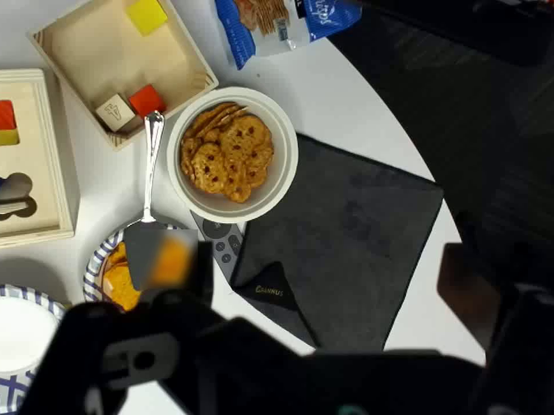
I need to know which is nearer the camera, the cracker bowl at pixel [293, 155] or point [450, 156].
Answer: The cracker bowl at pixel [293, 155].
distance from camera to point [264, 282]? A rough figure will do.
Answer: 59 centimetres.
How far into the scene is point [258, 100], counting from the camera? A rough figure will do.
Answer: 48 centimetres.
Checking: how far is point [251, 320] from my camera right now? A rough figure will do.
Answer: 61 centimetres.
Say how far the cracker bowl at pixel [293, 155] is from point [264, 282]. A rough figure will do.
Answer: 19 centimetres.
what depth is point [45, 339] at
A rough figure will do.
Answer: 49 centimetres.
